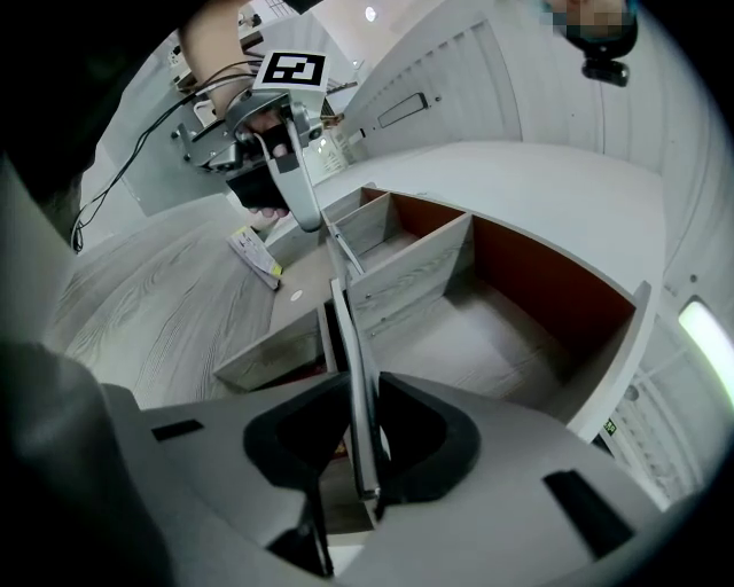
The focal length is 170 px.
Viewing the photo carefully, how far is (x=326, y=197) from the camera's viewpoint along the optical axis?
70.40 inches

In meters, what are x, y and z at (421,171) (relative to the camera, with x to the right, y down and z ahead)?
(0.367, -0.818, 1.019)

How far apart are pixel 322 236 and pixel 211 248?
473 mm

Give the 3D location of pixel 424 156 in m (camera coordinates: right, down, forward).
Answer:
(0.568, -1.336, 1.420)

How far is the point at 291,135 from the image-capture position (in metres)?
0.11

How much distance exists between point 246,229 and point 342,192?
1.25 meters

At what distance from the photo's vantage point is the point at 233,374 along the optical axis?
0.27 meters

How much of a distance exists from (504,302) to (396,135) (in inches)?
145.59

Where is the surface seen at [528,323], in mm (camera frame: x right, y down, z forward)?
(252, 52, 213)

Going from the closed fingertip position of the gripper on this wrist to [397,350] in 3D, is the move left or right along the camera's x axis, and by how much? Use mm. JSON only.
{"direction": "right", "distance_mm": 59}

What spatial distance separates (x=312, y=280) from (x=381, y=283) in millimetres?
395

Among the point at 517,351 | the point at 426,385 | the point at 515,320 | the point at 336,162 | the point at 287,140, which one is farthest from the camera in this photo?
the point at 336,162

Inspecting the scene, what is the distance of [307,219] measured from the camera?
0.16 metres

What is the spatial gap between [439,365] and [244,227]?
0.85 m

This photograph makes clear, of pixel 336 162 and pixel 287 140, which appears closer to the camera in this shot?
pixel 287 140

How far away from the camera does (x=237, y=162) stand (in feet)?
0.40

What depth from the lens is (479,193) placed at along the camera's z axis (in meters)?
0.52

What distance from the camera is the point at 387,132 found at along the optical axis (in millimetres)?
2675

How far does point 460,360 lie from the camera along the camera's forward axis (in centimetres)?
23.3

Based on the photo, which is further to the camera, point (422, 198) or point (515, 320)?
point (422, 198)

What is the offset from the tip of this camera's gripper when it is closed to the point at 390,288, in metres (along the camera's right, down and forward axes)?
(0.043, -0.057, 0.163)

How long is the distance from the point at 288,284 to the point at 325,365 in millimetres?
472

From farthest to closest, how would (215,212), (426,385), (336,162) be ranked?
(336,162) → (215,212) → (426,385)

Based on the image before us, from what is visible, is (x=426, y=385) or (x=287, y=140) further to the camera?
(x=287, y=140)

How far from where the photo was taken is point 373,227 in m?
0.52

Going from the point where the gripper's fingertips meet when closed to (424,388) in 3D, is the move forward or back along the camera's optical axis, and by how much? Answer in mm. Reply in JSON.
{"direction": "back", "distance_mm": 26}

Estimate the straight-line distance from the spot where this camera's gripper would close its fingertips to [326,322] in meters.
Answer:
0.11
